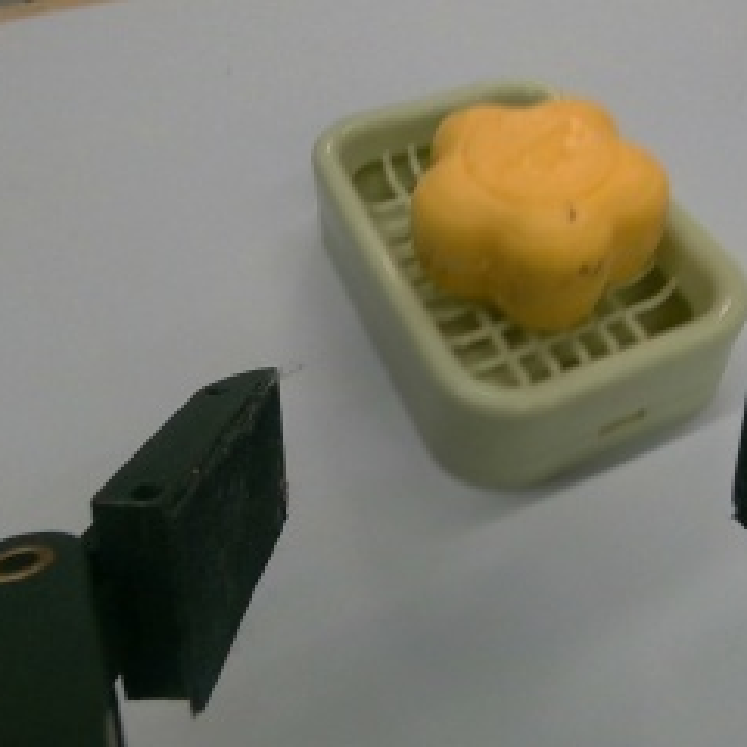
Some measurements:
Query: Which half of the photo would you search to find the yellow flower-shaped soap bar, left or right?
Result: right
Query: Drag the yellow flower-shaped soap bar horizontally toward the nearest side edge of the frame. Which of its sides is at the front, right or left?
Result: right
